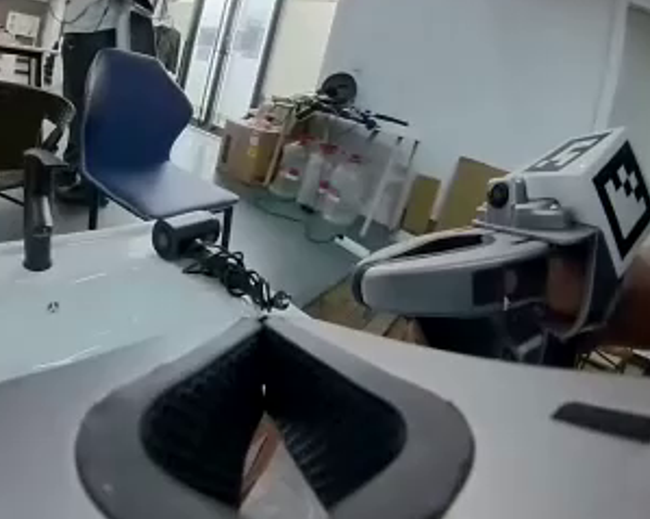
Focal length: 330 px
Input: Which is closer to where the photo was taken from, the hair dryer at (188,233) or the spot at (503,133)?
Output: The hair dryer at (188,233) is nearer the lens.
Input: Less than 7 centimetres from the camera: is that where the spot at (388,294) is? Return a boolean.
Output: False
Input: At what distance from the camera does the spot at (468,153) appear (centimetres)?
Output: Estimated at 245.8 centimetres.
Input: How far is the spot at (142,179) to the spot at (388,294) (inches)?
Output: roughly 38.9 inches
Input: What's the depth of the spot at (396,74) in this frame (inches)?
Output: It's about 98.3 inches away.
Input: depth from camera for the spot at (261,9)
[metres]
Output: 3.197 metres.
